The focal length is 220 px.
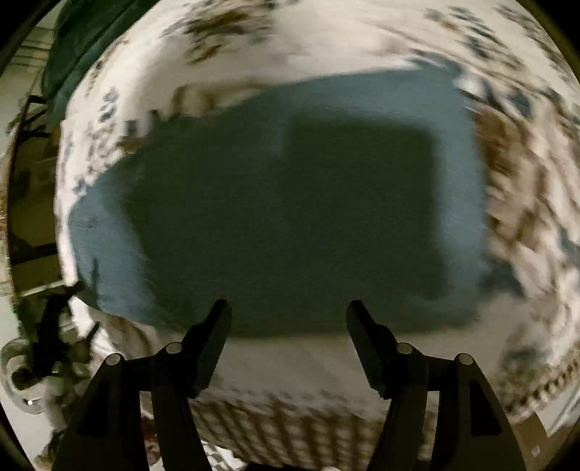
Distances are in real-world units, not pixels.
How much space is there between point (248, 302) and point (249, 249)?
4.8 cm

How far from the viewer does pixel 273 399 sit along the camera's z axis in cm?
20.3

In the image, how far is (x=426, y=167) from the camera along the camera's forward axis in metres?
0.14

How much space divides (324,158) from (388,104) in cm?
7.2

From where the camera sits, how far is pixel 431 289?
5.99 inches

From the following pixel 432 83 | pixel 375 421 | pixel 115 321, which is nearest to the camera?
pixel 432 83

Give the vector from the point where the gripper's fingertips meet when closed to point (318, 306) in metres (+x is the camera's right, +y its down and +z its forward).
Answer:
(0.022, 0.014, 0.049)

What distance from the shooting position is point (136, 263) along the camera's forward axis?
0.745 feet

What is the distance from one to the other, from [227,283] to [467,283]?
0.21m

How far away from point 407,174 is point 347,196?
5.0 cm

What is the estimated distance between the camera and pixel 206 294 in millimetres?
204

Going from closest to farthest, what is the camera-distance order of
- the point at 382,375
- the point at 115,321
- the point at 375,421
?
1. the point at 382,375
2. the point at 375,421
3. the point at 115,321

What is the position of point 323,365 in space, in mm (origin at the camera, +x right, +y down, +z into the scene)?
(31, 112, 185)

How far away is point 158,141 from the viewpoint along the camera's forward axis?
0.20m

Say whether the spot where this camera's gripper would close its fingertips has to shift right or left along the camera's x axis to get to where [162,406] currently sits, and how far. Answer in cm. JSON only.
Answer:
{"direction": "left", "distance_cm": 3.6}

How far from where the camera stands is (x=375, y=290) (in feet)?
0.54

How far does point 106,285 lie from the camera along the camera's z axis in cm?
25.5

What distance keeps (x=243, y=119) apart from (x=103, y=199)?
23.7 cm

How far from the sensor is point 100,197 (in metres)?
0.23

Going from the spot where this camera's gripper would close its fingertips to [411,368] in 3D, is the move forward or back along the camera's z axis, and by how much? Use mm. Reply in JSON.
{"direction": "back", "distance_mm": 68}

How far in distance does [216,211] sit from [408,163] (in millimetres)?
165

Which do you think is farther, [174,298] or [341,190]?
[174,298]

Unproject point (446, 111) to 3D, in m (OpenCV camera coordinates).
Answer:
(0.130, -0.112, 0.126)

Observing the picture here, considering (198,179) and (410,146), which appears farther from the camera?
(198,179)

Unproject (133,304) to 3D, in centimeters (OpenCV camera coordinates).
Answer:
(-21.2, 7.9, 24.1)

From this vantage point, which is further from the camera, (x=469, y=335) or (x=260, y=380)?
(x=260, y=380)

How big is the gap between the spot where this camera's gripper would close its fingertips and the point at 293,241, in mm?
61
